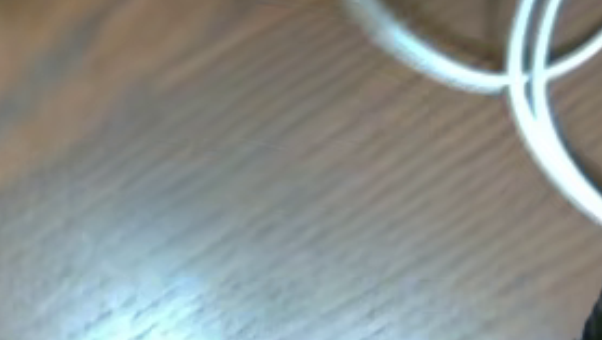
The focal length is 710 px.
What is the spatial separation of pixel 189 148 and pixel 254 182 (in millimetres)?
18

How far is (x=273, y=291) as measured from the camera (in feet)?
0.595

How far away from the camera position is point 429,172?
0.585 feet

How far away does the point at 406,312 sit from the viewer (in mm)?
187

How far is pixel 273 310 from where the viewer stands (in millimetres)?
183

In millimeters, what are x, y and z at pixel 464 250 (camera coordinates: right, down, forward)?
(40, 20, 184)

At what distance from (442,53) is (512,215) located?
4.5 centimetres

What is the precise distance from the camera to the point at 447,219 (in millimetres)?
182

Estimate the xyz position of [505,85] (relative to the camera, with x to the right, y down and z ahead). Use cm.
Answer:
(4.9, -2.1, 17.5)

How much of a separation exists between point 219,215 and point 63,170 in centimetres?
4.0

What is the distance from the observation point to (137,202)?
0.172 metres

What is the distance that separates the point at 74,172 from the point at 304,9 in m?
0.068

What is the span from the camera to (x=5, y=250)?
171 mm

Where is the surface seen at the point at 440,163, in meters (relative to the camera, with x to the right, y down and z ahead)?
(0.034, -0.002, 0.178)

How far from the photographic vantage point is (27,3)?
15.7 centimetres

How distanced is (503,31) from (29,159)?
4.66 inches

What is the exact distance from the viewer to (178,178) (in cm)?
17.2
